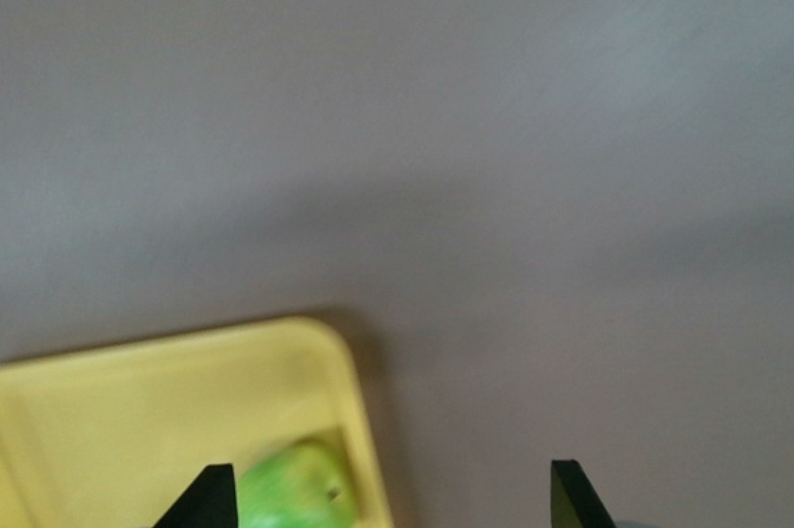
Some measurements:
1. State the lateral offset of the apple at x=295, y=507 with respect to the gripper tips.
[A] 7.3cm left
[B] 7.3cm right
[A] 7.3cm left
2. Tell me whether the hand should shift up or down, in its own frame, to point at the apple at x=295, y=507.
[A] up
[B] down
[B] down
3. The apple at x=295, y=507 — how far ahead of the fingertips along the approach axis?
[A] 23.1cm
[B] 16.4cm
[B] 16.4cm
